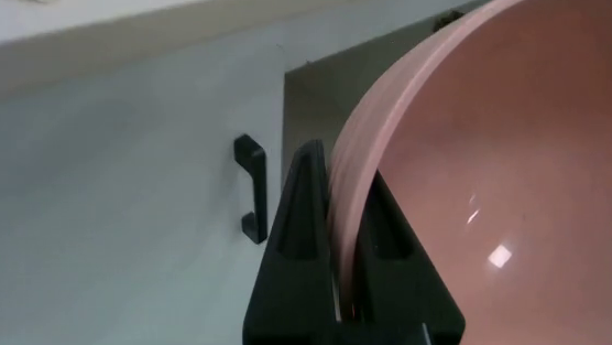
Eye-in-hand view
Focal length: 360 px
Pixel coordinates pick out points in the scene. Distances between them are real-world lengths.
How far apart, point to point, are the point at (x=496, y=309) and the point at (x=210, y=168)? 19.3 centimetres
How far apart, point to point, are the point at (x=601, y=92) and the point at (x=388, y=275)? 12.3 centimetres
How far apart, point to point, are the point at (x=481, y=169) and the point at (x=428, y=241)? 4.0 centimetres
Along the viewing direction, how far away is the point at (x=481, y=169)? 15.7 centimetres
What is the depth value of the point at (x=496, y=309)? 15.4 centimetres
